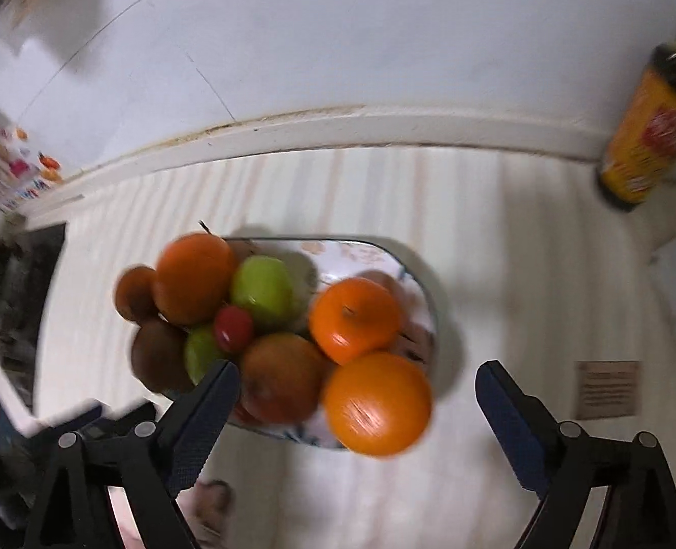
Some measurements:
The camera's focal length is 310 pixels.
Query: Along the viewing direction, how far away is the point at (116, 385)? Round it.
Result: 30 cm
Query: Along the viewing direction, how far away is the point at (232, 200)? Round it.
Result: 33 cm
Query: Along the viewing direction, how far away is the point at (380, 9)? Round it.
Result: 17 cm
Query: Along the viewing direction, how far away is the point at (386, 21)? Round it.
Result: 18 cm
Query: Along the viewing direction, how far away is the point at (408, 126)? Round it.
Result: 27 cm
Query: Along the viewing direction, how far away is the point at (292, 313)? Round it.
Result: 23 cm
